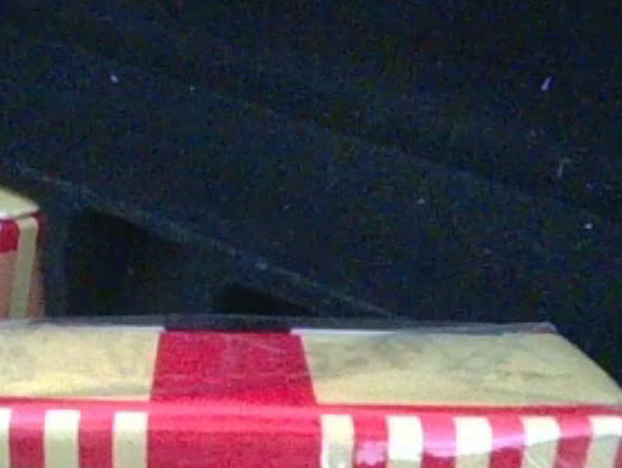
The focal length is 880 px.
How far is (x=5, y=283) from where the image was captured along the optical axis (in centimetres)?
10.9

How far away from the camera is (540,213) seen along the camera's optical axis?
9.6 centimetres

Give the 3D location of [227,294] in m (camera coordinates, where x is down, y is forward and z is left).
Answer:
(0.007, 0.105, 0.010)

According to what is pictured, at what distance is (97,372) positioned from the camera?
0.068 metres

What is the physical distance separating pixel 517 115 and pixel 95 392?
5.5 cm

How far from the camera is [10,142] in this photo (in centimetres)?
11.4

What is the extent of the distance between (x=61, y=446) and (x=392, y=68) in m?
0.059

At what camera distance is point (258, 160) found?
0.108m

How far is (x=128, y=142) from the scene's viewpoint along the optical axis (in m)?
0.113

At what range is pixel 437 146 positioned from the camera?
0.100 metres

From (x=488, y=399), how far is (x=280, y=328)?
2.2 centimetres

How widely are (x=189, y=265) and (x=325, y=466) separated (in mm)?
49

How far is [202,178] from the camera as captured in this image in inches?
4.28

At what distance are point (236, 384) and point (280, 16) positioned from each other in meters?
0.054

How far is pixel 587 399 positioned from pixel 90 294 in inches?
2.68

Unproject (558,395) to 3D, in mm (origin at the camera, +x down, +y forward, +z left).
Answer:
(12, 68, -19)

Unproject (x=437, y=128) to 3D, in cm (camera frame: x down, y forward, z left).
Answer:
(-1.1, 10.0, -1.4)

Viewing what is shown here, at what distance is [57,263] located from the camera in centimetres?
11.1
